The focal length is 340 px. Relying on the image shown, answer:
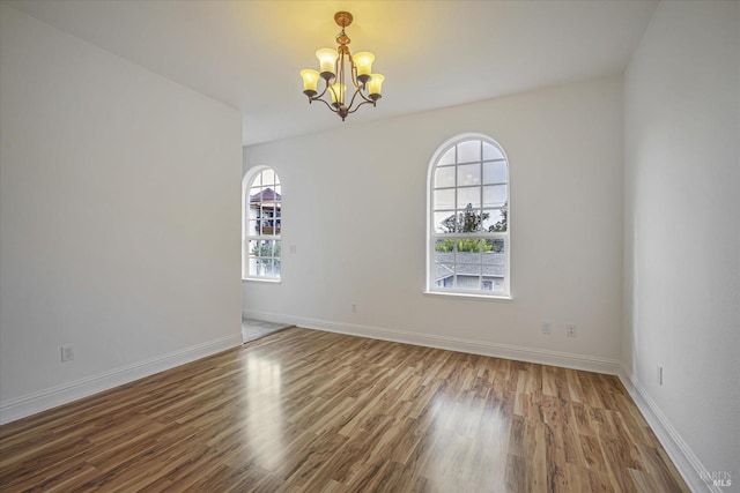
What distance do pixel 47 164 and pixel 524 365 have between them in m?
4.40

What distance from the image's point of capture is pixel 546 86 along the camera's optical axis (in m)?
3.37

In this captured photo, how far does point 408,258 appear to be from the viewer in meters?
4.20

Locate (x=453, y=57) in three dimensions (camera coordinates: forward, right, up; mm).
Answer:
(2854, 708, 1601)

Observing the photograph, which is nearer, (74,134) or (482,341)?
(74,134)

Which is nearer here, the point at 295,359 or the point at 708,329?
the point at 708,329

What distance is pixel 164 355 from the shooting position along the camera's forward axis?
10.7ft

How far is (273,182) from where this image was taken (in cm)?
546

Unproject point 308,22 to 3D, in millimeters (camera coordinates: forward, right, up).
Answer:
(2408, -441, 1598)

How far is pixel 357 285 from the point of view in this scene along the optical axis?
14.8 ft

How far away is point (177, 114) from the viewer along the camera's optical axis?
133 inches

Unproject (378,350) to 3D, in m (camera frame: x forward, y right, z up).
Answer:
(3.88, 0.10, -1.19)

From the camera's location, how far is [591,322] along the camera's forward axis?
10.7 ft

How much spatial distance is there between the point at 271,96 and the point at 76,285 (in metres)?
2.51

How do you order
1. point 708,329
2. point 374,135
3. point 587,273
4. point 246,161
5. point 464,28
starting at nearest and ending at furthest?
point 708,329 < point 464,28 < point 587,273 < point 374,135 < point 246,161

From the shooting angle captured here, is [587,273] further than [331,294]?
No

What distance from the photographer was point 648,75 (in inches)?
95.8

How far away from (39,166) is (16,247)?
596 mm

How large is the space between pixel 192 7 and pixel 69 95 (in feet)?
4.06

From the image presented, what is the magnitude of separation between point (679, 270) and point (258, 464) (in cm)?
259

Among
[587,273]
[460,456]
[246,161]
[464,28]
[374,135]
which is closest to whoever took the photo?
[460,456]

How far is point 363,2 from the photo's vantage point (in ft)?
7.19

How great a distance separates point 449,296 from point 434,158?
1.64m
